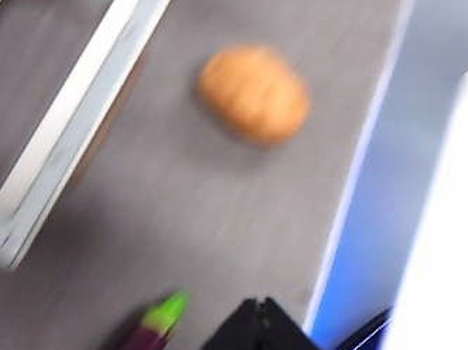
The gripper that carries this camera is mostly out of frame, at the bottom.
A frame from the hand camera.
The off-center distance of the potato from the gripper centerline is 0.3cm to the left.
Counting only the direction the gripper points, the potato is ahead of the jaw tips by 37.5cm.
